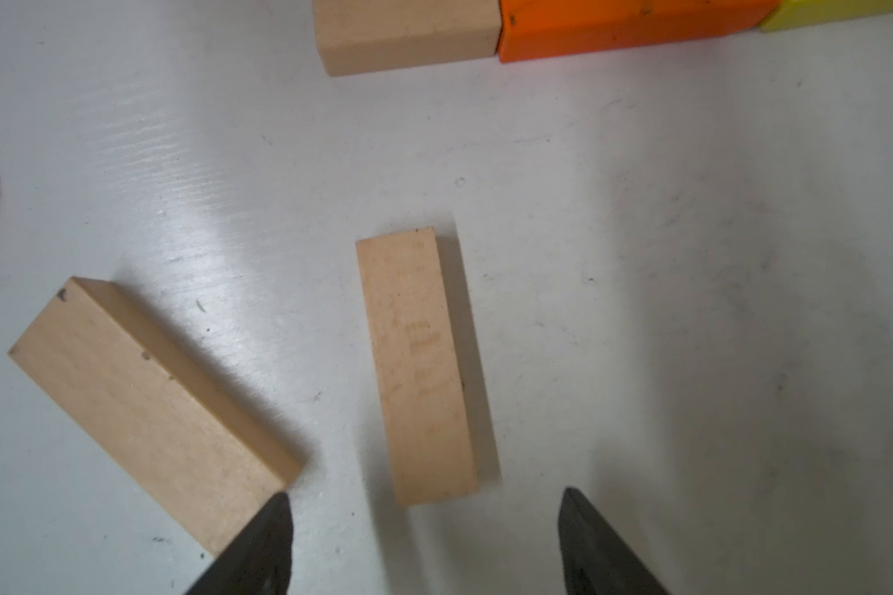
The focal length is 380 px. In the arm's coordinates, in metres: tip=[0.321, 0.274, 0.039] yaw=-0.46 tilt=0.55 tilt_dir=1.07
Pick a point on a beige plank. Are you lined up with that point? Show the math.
Beige plank: pixel (420, 382)
Spot straight below the gripper: (413, 490)
Gap right in the picture ≈ 0.002 m
Gap up in the picture ≈ 0.029 m
Picture right, in the arm's axes = (cos(yaw), sin(yaw)) = (cos(-0.46), sin(-0.46)) = (0.896, -0.444)
Picture up, in the arm's axes = (-sin(yaw), cos(yaw)) = (0.444, 0.896)
Move = gap right · picture right + gap up · picture up = 0.002 · (0.896, -0.444) + 0.029 · (0.444, 0.896) = (0.015, 0.025) m
Target = tip + move = (0.321, 0.274) + (0.015, 0.025) = (0.336, 0.299) m
Length of the move = √(0.015² + 0.025²) = 0.029 m
Lined up (within 0.02 m)? 0.029 ≥ 0.02, so no
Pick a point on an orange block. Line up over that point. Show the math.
Orange block: pixel (572, 8)
Spot straight below the gripper: (413, 490)
Gap right in the picture ≈ 0.048 m
Gap up in the picture ≈ 0.139 m
Picture right, in the arm's axes = (cos(yaw), sin(yaw)) = (cos(-0.46), sin(-0.46)) = (0.896, -0.444)
Picture up, in the arm's axes = (-sin(yaw), cos(yaw)) = (0.444, 0.896)
Move = gap right · picture right + gap up · picture up = 0.048 · (0.896, -0.444) + 0.139 · (0.444, 0.896) = (0.105, 0.103) m
Target = tip + move = (0.321, 0.274) + (0.105, 0.103) = (0.426, 0.377) m
Length of the move = √(0.105² + 0.103²) = 0.147 m
Already lined up (within 0.02 m)? 0.147 ≥ 0.02, so no
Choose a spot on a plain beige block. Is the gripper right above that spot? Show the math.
Plain beige block: pixel (397, 15)
Spot straight below the gripper: (413, 490)
Gap right in the picture ≈ -0.006 m
Gap up in the picture ≈ 0.136 m
Picture right, in the arm's axes = (cos(yaw), sin(yaw)) = (cos(-0.46), sin(-0.46)) = (0.896, -0.444)
Picture up, in the arm's axes = (-sin(yaw), cos(yaw)) = (0.444, 0.896)
Move = gap right · picture right + gap up · picture up = -0.006 · (0.896, -0.444) + 0.136 · (0.444, 0.896) = (0.055, 0.125) m
Target = tip + move = (0.321, 0.274) + (0.055, 0.125) = (0.376, 0.399) m
Length of the move = √(0.055² + 0.125²) = 0.137 m
Lined up (within 0.02 m)? 0.137 ≥ 0.02, so no
